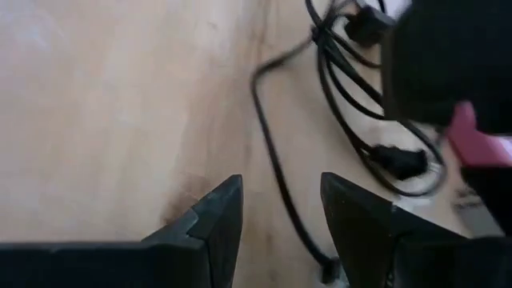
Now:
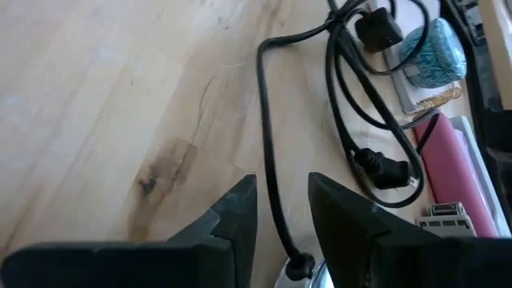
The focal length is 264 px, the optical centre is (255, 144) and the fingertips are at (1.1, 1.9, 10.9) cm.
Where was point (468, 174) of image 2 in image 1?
[501, 147]
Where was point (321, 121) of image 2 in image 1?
[327, 128]
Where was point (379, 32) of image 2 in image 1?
[368, 28]
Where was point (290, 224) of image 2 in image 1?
[312, 229]
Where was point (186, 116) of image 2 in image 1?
[197, 154]
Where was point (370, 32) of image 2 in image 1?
[359, 31]
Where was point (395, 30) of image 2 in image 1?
[385, 21]
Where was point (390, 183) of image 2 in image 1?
[410, 174]
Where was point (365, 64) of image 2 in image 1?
[362, 60]
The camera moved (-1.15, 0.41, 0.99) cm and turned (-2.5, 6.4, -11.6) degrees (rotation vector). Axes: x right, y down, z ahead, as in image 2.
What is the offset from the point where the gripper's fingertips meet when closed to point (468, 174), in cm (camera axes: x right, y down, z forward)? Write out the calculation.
In image 1: (501, 147)
Lens distortion: small
With the camera's turn undone = (501, 147) rotated by (2.5, -6.4, 11.6) degrees = (447, 178)
Disparity in x = 447 - 468 = -21 px
Pixels from centre = 447 - 255 = 192 px
Depth = (focal length · move right - pixels from centre · move ahead) / disparity = (264 · (-1.15) - 192 · 0.99) / (-21) = (-303.6 - 190.08) / (-21) = -493.68 / (-21) = 23.5 cm
Right of the camera ≈ 19.3 cm
Down from the camera ≈ 2.7 cm
Offset = (right, down, depth) - fingertips = (19.3, 2.7, 23.5) - (1.1, 1.9, 10.9) = (18.2, 0.8, 12.6) cm
Between the fingers? no
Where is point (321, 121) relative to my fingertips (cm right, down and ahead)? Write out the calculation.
In image 1: (327, 128)
Lens distortion: small
With the camera's turn undone = (327, 128) rotated by (2.5, -6.4, 11.6) degrees = (299, 129)
Disparity in x = 299 - 321 = -22 px
Pixels from centre = 299 - 255 = 44 px
Depth = (focal length · move right - pixels from centre · move ahead) / disparity = (264 · (-1.15) - 44 · 0.99) / (-22) = (-303.6 - 43.56) / (-22) = -347.16 / (-22) = 15.8 cm
Right of the camera = (x - centre x) · depth / focal length = (321 - 255) · 15.8 / 264 = 3.9 cm
Down from the camera = (y - centre y) · depth / focal length = (121 - 144) · 15.8 / 264 = -1.4 cm
Offset = (right, down, depth) - fingertips = (3.9, -1.4, 15.8) - (1.1, 1.9, 10.9) = (2.8, -3.3, 4.9) cm
Between the fingers? no
